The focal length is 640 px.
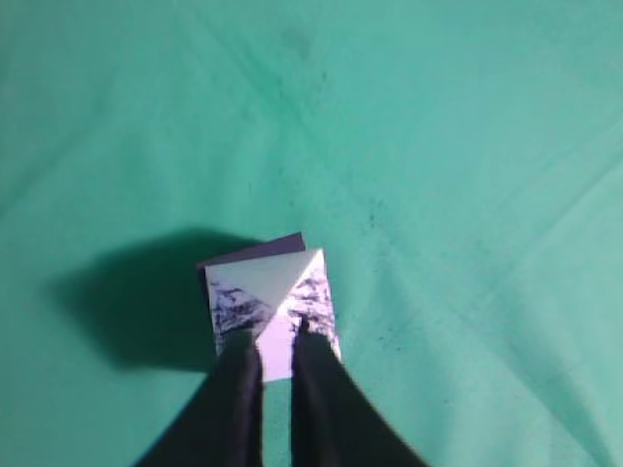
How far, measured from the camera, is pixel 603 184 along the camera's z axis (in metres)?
0.41

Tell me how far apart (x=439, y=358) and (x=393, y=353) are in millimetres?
27

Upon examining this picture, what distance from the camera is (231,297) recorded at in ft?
1.00

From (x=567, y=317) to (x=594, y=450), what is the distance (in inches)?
2.93

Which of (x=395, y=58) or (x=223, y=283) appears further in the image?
(x=395, y=58)

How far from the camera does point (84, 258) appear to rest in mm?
368

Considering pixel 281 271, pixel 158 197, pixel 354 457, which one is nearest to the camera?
pixel 354 457

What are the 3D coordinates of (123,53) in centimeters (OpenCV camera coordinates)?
(-11.8, -11.3, 39.4)

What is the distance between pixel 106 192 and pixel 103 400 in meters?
0.12

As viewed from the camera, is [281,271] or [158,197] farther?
[158,197]

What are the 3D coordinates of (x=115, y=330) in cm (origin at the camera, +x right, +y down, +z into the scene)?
(-11.0, 5.5, 36.4)

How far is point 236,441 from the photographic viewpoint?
0.266 ft

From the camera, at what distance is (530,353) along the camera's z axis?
395 millimetres

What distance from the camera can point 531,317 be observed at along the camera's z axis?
1.306ft

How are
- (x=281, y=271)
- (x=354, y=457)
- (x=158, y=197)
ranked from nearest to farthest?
(x=354, y=457), (x=281, y=271), (x=158, y=197)

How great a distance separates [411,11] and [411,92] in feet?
0.18

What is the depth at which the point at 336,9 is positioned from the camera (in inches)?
16.30

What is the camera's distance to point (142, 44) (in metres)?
0.40

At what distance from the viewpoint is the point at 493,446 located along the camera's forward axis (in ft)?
1.26

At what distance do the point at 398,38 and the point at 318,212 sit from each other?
13.0 centimetres

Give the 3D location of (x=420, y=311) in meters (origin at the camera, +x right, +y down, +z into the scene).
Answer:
(0.063, 0.045, 0.385)

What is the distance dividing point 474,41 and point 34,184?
0.952 feet
